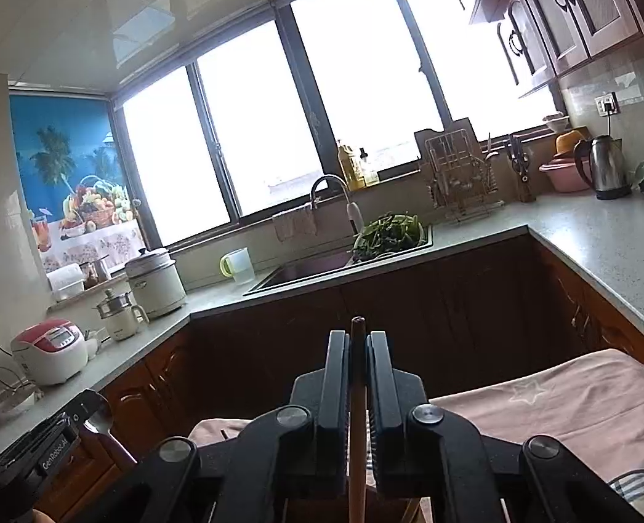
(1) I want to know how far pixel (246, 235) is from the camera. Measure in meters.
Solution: 2.1 metres.
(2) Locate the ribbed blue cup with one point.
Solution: There isn't a ribbed blue cup in this view.
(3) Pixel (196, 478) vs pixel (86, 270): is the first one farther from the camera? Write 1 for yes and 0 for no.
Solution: 0
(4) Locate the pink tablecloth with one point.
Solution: (591, 413)
